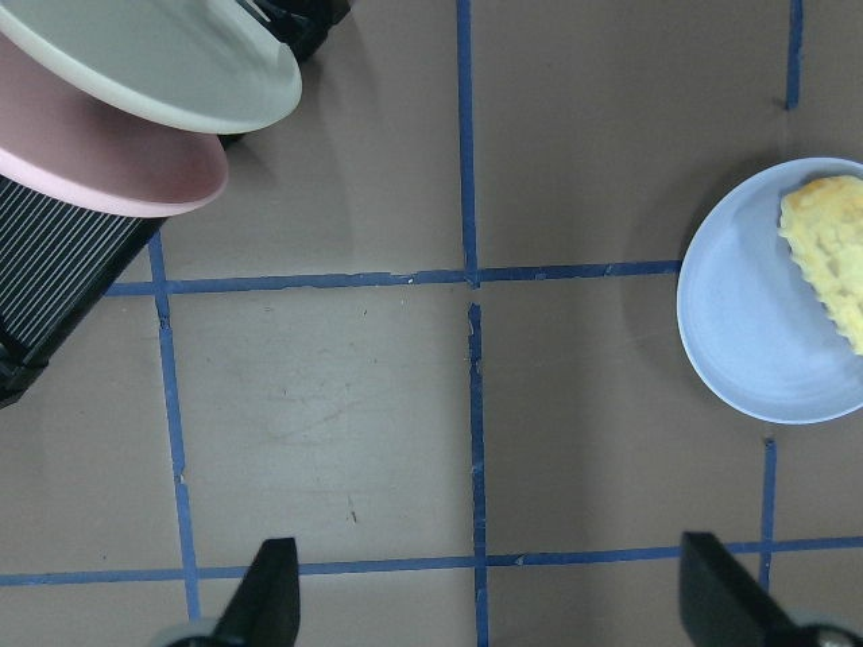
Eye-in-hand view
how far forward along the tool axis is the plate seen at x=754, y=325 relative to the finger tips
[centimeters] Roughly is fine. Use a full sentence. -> For the fingertips to be even with the plate seen at x=754, y=325, the arm must advance 34 centimeters.
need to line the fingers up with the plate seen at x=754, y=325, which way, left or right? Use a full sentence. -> For alignment with the plate seen at x=754, y=325, the direction of travel is right.
